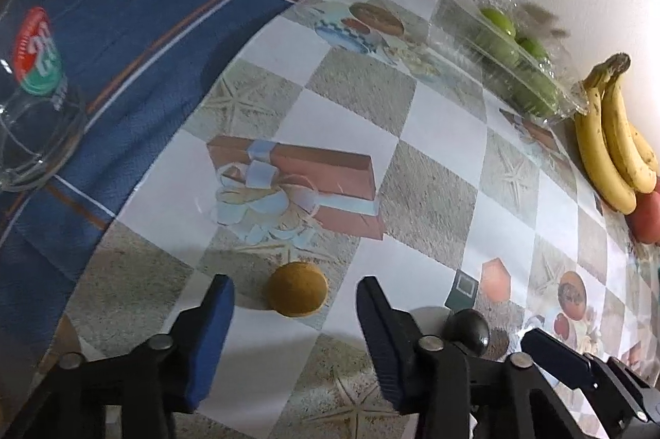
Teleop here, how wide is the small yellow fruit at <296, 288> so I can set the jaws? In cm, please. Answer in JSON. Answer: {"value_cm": 2.5}
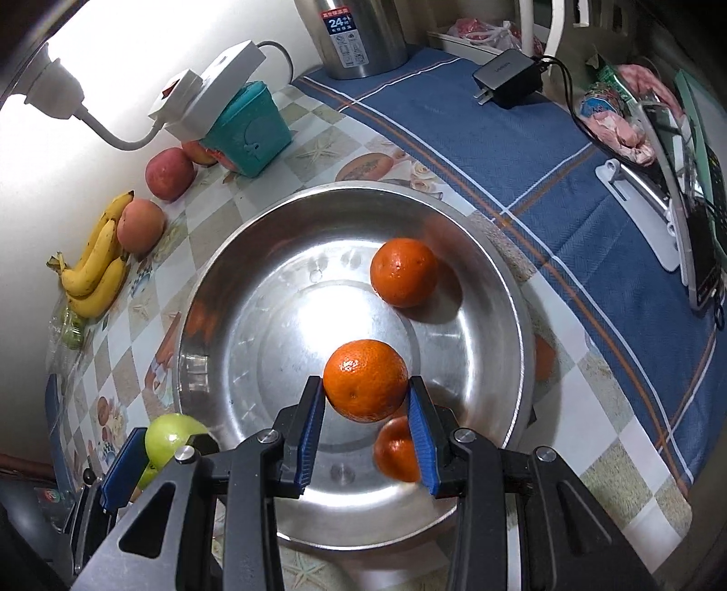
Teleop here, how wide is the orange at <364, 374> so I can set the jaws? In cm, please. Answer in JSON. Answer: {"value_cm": 3.5}
